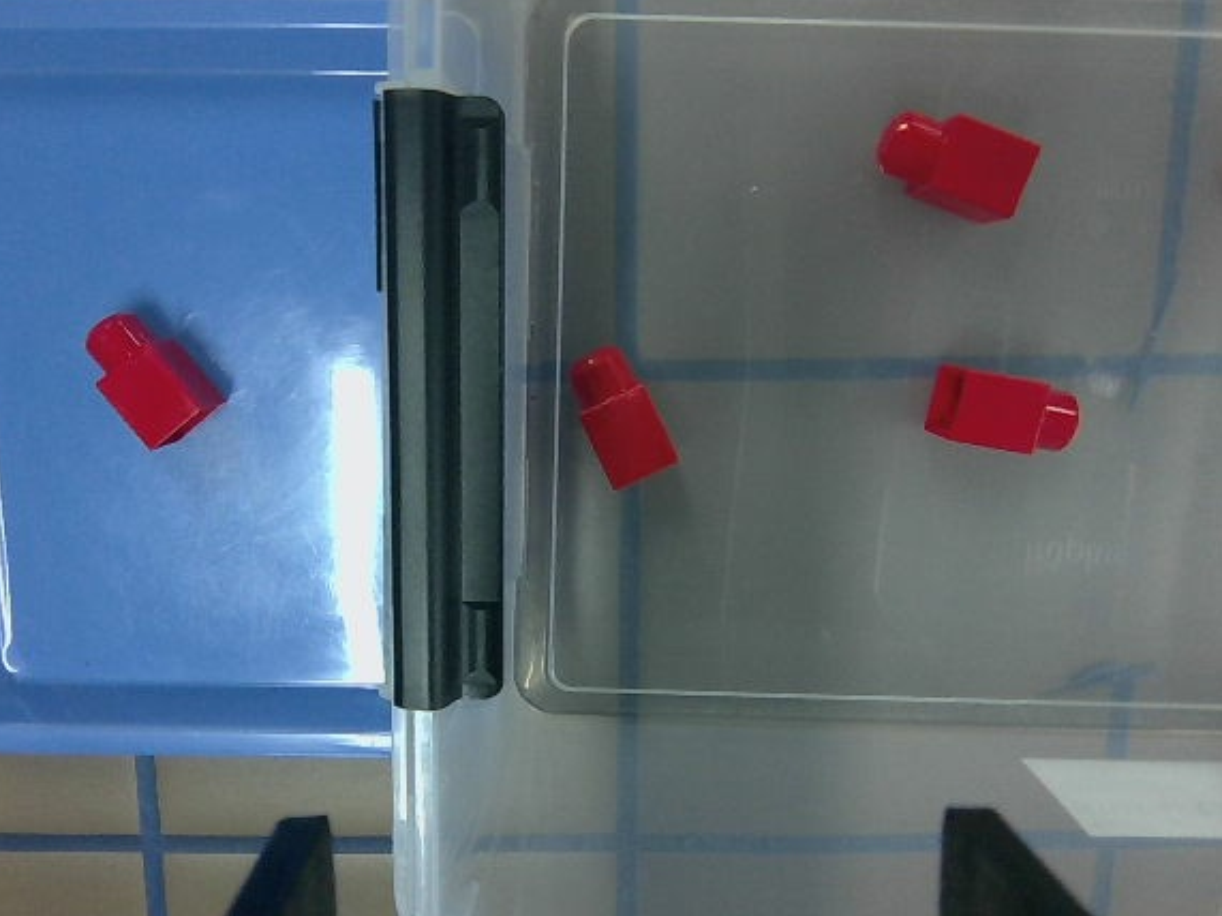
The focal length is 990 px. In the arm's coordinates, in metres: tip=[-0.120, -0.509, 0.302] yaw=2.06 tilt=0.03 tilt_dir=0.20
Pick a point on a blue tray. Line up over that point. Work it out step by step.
Blue tray: pixel (88, 157)
Where the gripper would land: (590, 507)
Offset right in the picture: about -0.218 m
Offset up in the picture: about 0.163 m
Picture right, in the arm's axes = (cos(yaw), sin(yaw)) = (cos(2.06), sin(2.06)) = (-0.470, 0.883)
Picture up, in the arm's axes = (-sin(yaw), cos(yaw)) = (-0.883, -0.470)
Move = offset right * picture right + offset up * picture up = -0.218 * (-0.470, 0.883) + 0.163 * (-0.883, -0.470) = (-0.041, -0.269) m
New position = tip + move = (-0.120, -0.509) + (-0.041, -0.269) = (-0.161, -0.778) m
Distance to move = sqrt((-0.041)^2 + (-0.269)^2) = 0.272 m
Lined up already (within 0.02 m)? 0.272 >= 0.02, so no
